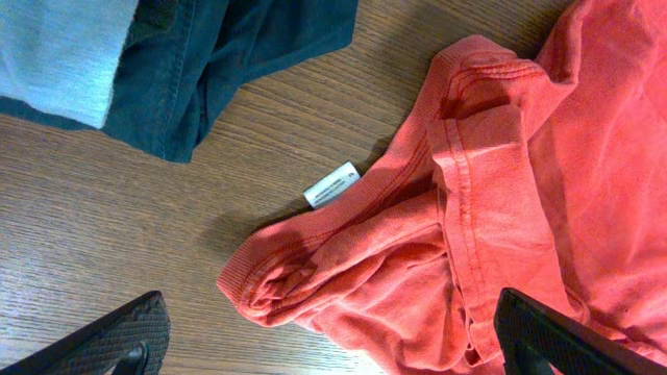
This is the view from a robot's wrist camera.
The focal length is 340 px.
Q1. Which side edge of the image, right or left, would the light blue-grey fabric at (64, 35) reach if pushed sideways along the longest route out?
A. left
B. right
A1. B. right

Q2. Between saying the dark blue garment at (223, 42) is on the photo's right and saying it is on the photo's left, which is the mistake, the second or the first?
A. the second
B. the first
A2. B. the first

